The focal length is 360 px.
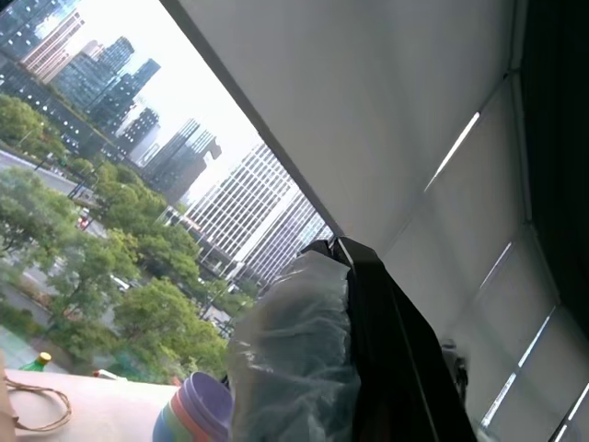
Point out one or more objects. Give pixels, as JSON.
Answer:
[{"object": "plastic bag", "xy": [294, 359]}]

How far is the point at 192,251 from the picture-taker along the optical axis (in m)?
1.043

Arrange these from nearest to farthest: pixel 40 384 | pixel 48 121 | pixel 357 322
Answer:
pixel 357 322
pixel 40 384
pixel 48 121

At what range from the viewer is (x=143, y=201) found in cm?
93.9

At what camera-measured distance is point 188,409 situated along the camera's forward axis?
1.644ft

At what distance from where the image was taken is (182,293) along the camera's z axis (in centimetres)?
105.1

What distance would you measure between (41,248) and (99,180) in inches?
7.99

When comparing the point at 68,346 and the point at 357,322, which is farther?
the point at 68,346

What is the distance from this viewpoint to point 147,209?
949mm

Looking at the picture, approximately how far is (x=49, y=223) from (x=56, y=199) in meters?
0.059

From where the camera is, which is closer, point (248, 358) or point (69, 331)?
point (248, 358)

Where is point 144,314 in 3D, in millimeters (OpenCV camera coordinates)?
(-412, 256, 994)

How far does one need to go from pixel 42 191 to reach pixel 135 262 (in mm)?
279

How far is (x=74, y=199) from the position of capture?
846mm

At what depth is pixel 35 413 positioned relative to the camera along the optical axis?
0.437 m

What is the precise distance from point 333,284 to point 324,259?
0.036ft

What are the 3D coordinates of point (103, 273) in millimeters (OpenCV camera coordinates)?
(-488, 132, 920)

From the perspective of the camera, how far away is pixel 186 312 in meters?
1.059
